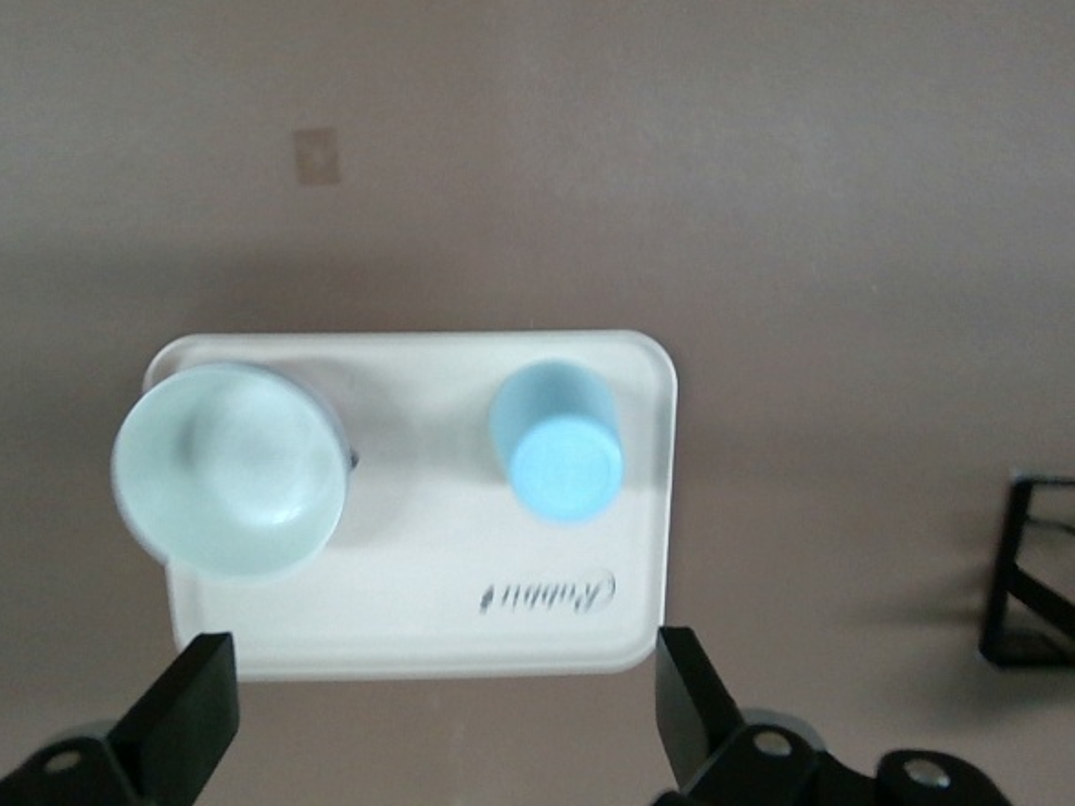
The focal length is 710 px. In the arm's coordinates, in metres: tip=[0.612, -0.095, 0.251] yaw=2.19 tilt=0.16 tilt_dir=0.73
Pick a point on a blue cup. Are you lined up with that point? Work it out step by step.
Blue cup: at (552, 413)
Going straight down, the gripper lands at: (468, 369)
Error right in the image: about 0.041 m
Error up in the image: about -0.002 m
Image right, in the arm's axes = (cos(yaw), sin(yaw)) = (cos(2.19), sin(2.19)) = (-0.580, 0.814)
Image up, in the arm's axes = (-sin(yaw), cos(yaw)) = (-0.814, -0.580)
Move = error right * image right + error up * image up = 0.041 * (-0.580, 0.814) + (-0.002) * (-0.814, -0.580) = (-0.022, 0.035) m
New position = tip + move = (0.612, -0.095) + (-0.022, 0.035) = (0.590, -0.060) m
Distance to move = sqrt((-0.022)^2 + 0.035^2) = 0.041 m
Lined up (within 0.02 m)? 0.041 >= 0.02, so no
